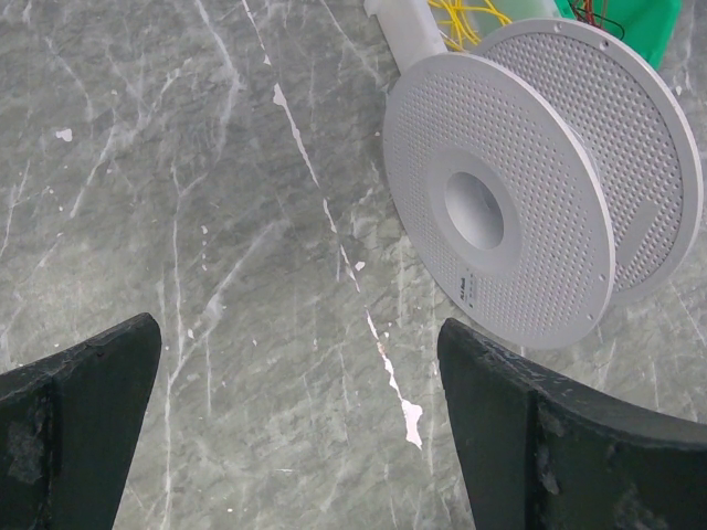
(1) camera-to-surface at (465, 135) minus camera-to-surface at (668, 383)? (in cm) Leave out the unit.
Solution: -15.7
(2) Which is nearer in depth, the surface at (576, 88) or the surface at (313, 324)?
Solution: surface at (576, 88)
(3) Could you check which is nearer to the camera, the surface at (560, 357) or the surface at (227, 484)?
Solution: surface at (227, 484)
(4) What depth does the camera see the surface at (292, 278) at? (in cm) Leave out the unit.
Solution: 38.2
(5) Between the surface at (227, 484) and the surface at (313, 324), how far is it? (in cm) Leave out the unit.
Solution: 13.3
